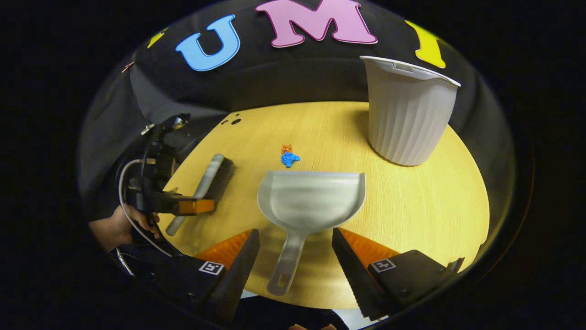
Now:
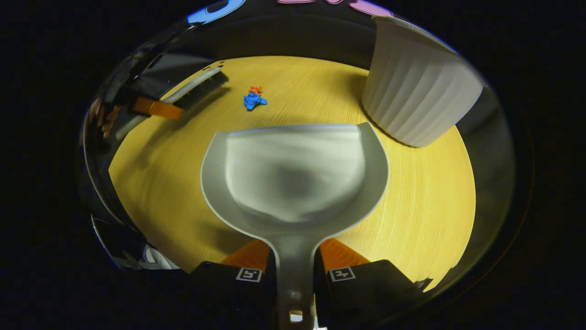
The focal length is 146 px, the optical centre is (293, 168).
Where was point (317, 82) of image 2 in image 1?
[331, 128]
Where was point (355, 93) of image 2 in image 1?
[362, 133]
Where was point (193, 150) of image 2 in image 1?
[253, 202]
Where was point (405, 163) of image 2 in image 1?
[411, 179]
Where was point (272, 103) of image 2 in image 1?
[304, 158]
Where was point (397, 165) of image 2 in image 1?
[406, 183]
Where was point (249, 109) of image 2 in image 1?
[288, 166]
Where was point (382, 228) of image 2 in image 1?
[405, 230]
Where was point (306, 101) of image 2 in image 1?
[328, 150]
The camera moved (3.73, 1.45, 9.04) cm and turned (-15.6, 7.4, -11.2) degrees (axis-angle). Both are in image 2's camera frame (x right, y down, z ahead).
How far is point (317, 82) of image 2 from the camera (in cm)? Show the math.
Same point in image 1: (331, 128)
Lens distortion: too large to triangulate
Depth by eye ≈ 29.5 cm
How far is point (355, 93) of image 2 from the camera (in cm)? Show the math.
Same point in image 1: (362, 133)
Lens distortion: too large to triangulate
Depth by eye ≈ 28.0 cm
